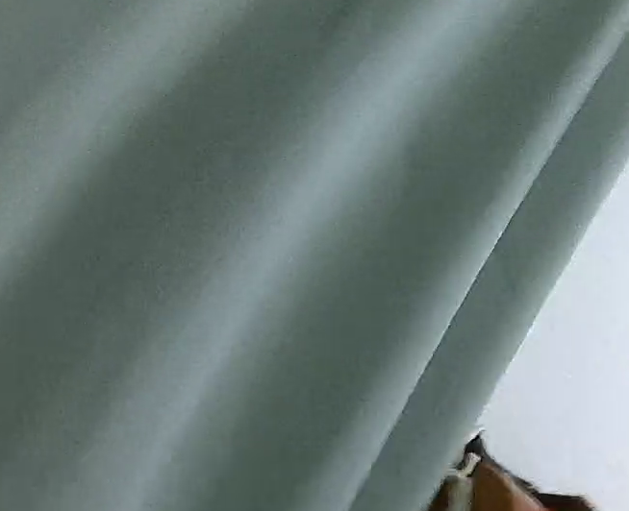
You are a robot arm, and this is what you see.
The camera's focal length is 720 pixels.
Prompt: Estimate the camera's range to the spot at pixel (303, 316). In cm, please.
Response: about 64.3 cm

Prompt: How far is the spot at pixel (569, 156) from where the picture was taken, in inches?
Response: about 30.4 in

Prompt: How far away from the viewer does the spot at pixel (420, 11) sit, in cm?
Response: about 65.0 cm

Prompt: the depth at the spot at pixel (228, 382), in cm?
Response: about 61.3 cm

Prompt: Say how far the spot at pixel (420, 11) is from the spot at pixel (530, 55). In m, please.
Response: about 0.155 m

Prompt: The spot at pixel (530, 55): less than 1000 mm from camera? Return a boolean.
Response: true

